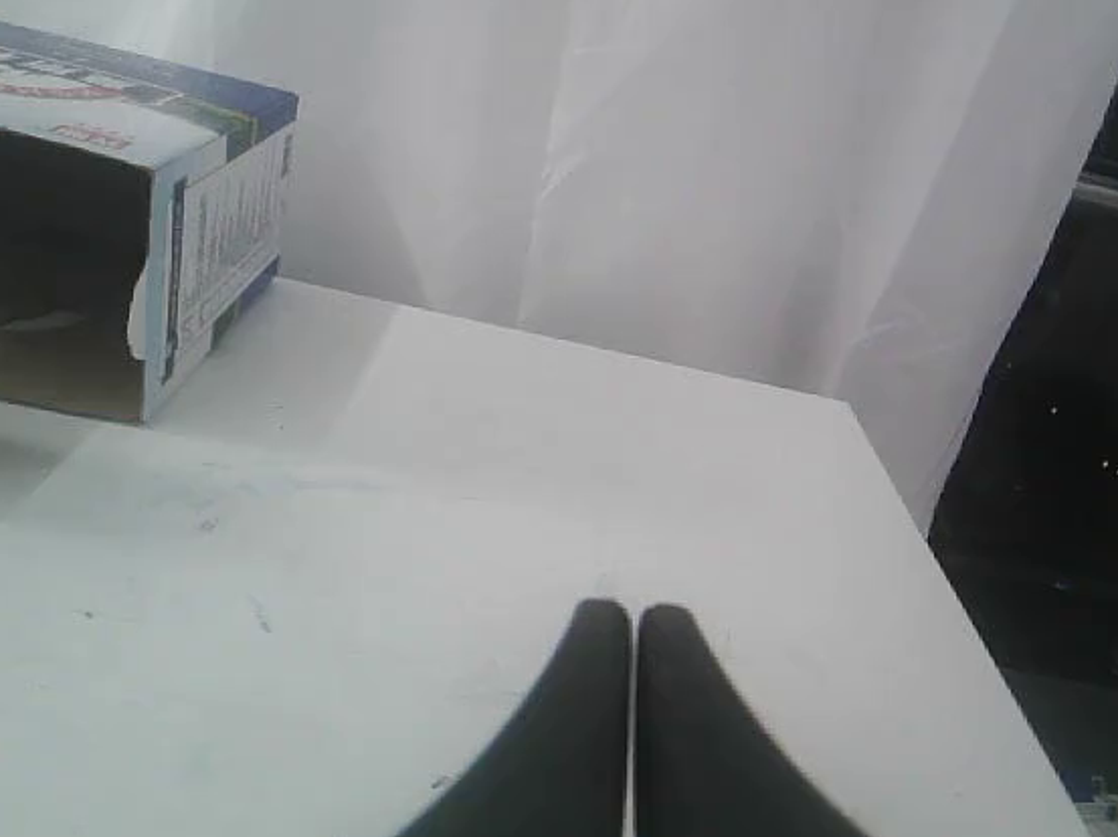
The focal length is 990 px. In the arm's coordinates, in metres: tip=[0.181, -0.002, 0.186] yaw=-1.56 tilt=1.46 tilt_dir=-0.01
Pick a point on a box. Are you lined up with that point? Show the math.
Box: at (124, 213)
Spot straight below the gripper: below the picture
Gap right in the picture: about -0.216 m
Gap up in the picture: about 0.364 m
Picture right, in the arm's axes = (cos(yaw), sin(yaw)) = (cos(-1.56), sin(-1.56)) = (0.011, -1.000)
Picture up, in the arm's axes = (-sin(yaw), cos(yaw)) = (1.000, 0.011)
Move = gap right * picture right + gap up * picture up = -0.216 * (0.011, -1.000) + 0.364 * (1.000, 0.011) = (0.362, 0.220) m
Goal = tip + move = (0.181, -0.002) + (0.362, 0.220) = (0.543, 0.218) m
Length of the move = sqrt(0.362^2 + 0.220^2) = 0.424 m
Lined up (within 0.02 m)? 0.424 >= 0.02, so no
